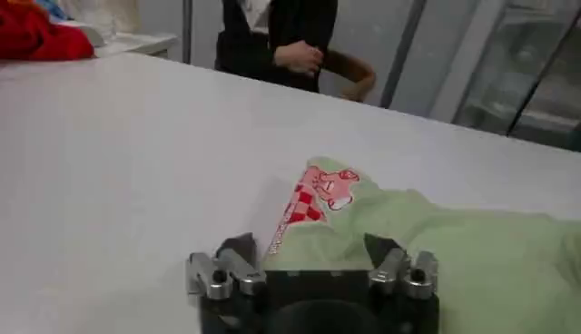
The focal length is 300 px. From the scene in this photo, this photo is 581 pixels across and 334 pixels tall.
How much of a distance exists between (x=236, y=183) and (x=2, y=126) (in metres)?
0.238

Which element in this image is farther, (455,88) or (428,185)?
(455,88)

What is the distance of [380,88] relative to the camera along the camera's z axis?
183.0 cm

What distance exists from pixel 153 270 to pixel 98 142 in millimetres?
182

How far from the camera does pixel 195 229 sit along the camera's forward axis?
0.227m

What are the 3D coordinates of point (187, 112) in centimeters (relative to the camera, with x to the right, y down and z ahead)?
(-14.2, -7.9, 41.0)

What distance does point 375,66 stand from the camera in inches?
69.97

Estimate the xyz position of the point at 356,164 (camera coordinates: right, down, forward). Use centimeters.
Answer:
(8.1, -0.7, 37.4)

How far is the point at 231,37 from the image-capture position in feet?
3.536

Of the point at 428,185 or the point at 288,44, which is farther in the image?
the point at 288,44

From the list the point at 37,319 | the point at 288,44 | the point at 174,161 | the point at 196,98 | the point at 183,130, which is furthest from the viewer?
the point at 288,44

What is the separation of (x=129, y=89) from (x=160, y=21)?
1620mm

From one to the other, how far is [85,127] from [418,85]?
1835 mm

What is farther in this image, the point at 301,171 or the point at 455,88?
the point at 455,88

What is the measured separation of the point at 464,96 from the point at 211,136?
1.538 metres

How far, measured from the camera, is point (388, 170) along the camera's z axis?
1.247 feet

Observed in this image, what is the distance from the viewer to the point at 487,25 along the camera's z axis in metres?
1.437

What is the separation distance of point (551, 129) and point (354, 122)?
115.1cm

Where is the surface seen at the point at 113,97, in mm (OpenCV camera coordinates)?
(-243, -100, 405)

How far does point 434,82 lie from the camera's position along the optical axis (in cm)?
177.8

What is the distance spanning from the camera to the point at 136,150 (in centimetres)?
30.5

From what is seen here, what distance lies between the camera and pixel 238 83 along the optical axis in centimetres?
57.1

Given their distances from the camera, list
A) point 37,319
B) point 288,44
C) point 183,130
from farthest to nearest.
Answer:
point 288,44 > point 183,130 > point 37,319
